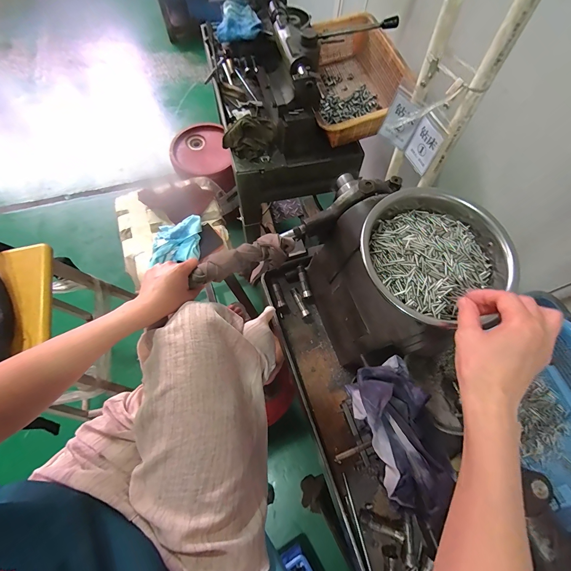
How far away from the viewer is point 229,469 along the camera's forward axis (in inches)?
14.64

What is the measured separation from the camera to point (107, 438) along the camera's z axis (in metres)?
0.401

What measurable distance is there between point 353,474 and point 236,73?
1172mm

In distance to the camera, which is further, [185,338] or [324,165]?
[324,165]

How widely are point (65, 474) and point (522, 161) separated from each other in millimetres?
1088

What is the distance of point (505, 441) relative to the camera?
22.2 centimetres

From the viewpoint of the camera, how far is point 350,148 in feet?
2.749

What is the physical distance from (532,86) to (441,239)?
1.955ft

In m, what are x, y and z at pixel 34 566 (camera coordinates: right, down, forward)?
(-0.193, 0.217, 0.223)

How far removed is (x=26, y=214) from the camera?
1.582 meters

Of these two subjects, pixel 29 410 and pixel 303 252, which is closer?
pixel 29 410

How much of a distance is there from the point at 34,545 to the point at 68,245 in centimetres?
162.2

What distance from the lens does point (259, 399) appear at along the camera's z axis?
47.2cm

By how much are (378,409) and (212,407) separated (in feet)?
0.694

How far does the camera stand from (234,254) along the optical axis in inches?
17.73

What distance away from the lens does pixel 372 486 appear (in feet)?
1.779

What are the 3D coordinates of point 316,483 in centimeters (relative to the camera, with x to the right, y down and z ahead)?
(11.7, 74.0, 108.3)

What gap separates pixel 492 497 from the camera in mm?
209

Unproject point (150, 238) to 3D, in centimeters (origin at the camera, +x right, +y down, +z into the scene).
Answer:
(-33.1, -11.7, 71.2)

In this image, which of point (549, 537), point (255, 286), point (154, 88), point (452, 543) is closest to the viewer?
point (452, 543)

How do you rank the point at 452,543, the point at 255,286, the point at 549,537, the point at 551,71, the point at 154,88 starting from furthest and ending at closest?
the point at 154,88 → the point at 255,286 → the point at 551,71 → the point at 549,537 → the point at 452,543

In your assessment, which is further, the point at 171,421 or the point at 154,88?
the point at 154,88

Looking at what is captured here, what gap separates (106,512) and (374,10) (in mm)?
1502
